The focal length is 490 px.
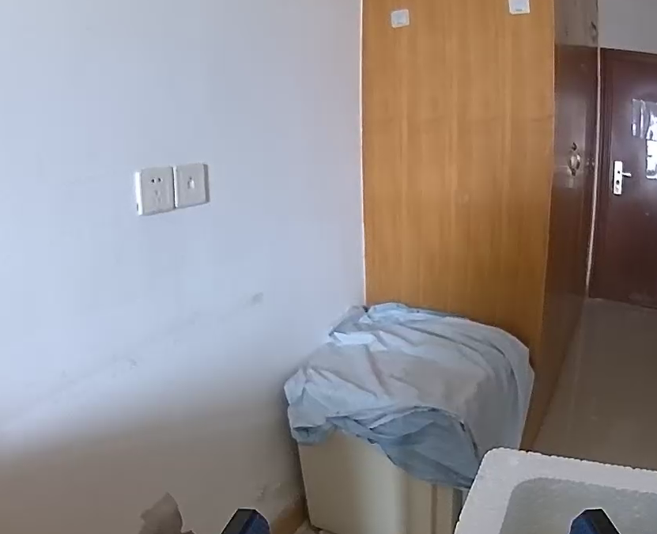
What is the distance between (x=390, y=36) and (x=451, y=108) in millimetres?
314

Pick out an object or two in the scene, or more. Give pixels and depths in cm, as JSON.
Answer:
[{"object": "cabinet", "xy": [458, 126], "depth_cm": 135.4}]

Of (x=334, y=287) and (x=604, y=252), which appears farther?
(x=604, y=252)

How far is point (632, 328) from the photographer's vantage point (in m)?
2.759

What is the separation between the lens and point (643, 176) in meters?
3.065

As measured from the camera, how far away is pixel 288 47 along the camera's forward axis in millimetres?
1172

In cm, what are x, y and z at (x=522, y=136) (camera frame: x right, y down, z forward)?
(51.8, -38.8, 126.0)

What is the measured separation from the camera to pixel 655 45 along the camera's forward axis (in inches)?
110.74

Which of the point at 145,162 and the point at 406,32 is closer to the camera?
the point at 145,162

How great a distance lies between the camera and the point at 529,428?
1427mm

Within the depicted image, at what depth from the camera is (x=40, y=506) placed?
67.2 centimetres

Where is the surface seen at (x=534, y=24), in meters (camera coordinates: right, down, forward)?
(0.525, -0.718, 1.171)

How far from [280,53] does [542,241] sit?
0.875 meters

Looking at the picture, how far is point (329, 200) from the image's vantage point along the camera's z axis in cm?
140.3

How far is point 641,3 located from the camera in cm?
279.5

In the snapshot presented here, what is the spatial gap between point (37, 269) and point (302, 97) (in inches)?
31.45

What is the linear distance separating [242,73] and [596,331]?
2661 mm

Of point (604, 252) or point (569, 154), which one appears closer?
point (569, 154)
